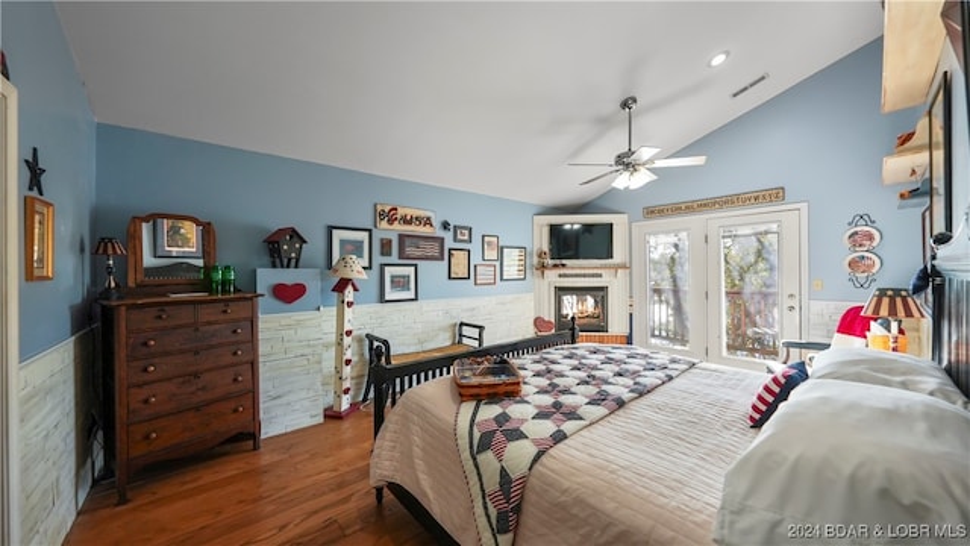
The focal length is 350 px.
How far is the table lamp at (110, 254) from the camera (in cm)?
210.9
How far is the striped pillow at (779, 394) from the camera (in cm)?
144.1
